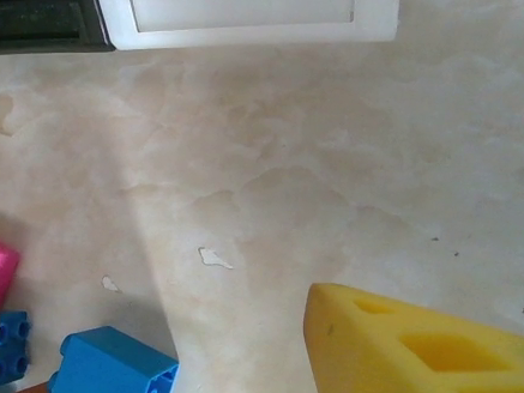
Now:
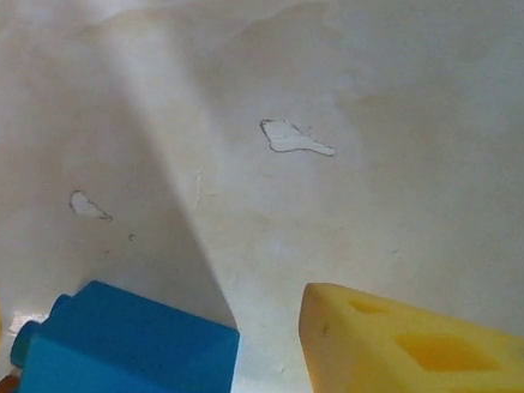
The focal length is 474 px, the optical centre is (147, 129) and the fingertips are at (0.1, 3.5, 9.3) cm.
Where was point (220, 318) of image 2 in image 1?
[169, 353]
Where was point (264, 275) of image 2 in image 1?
[194, 330]
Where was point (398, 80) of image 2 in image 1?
[264, 234]
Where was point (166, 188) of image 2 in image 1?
[149, 278]
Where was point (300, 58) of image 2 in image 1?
[219, 217]
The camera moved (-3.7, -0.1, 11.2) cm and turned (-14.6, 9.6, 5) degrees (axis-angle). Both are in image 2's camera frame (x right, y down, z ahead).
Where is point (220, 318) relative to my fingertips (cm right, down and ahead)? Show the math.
Same point in image 1: (169, 353)
Lens distortion: small
Without the rotation = (169, 353) rotated by (14.6, -9.6, -5) degrees = (103, 220)
Parallax in x = 103 - 220 = -117 px
Pixels from centre = 103 - 147 = -44 px
Depth = (focal length × move right - pixels from centre × move ahead) / parallax = (474 × (-3.7) - (-44) × 11.2) / (-117) = (-1753.8 - (-492.8)) / (-117) = -1261 / (-117) = 10.8 cm
Right of the camera = (x - centre x) × depth / focal length = (220 - 147) × 10.8 / 474 = 1.7 cm
Down from the camera = (y - centre y) × depth / focal length = (318 - 129) × 10.8 / 474 = 4.3 cm
From the fingertips = (right, down, depth) - fingertips = (1.7, 4.3, 10.8) - (0.1, 3.5, 9.3) = (1.6, 0.8, 1.5) cm
Is that point where the fingertips would close? maybe
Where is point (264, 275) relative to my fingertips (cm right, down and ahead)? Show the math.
Same point in image 1: (194, 330)
Lens distortion: small
Without the rotation = (194, 330) rotated by (14.6, -9.6, -5) degrees = (125, 197)
Parallax in x = 125 - 264 = -139 px
Pixels from centre = 125 - 147 = -22 px
Depth = (focal length × move right - pixels from centre × move ahead) / parallax = (474 × (-3.7) - (-22) × 11.2) / (-139) = (-1753.8 - (-246.4)) / (-139) = -1507.4 / (-139) = 10.8 cm
Right of the camera = (x - centre x) × depth / focal length = (264 - 147) × 10.8 / 474 = 2.7 cm
Down from the camera = (y - centre y) × depth / focal length = (275 - 129) × 10.8 / 474 = 3.3 cm
From the fingertips = (right, down, depth) - fingertips = (2.7, 3.3, 10.8) - (0.1, 3.5, 9.3) = (2.6, -0.2, 1.5) cm
Is that point where the fingertips would close? maybe
